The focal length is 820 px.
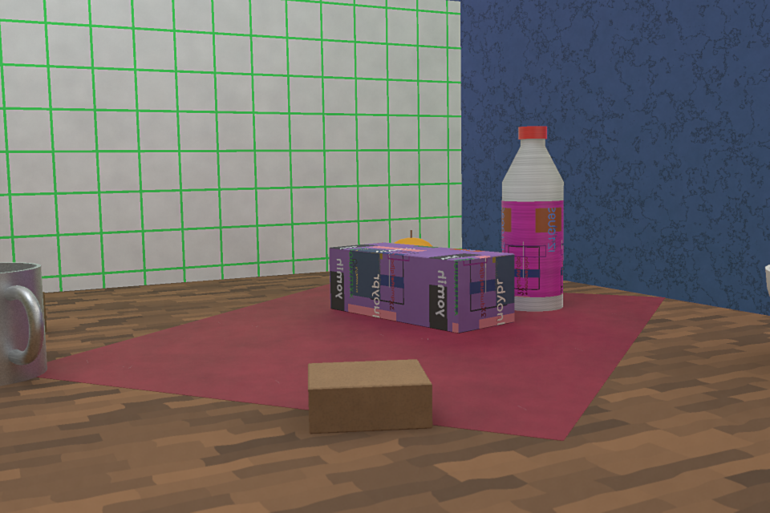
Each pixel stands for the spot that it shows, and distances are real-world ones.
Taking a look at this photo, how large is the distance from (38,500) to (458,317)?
443 millimetres

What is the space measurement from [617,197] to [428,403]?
420.9cm

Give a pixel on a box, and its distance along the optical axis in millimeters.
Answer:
(368, 396), 478 millimeters

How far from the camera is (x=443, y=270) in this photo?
30.34 inches

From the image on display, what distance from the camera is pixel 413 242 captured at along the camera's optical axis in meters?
1.046

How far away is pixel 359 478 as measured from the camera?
0.407 m

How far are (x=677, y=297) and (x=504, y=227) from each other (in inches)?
142.62

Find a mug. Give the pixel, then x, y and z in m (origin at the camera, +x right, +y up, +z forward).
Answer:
(18, 325), at (-0.270, -0.051, 0.606)

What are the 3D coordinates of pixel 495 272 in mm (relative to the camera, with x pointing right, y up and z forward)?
(106, -16, 790)

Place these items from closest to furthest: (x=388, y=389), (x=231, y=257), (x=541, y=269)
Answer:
(x=388, y=389)
(x=541, y=269)
(x=231, y=257)

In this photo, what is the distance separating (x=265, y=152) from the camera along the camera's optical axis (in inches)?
47.09

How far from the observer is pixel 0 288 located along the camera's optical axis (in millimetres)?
594

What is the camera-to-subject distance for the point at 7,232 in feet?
3.446

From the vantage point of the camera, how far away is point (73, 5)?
106.2cm

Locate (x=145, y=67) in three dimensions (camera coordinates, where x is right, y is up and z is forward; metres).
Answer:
(-0.323, 0.255, 1.110)

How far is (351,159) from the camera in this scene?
1.259m

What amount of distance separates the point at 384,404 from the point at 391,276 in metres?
0.354

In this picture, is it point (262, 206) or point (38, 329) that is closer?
point (38, 329)
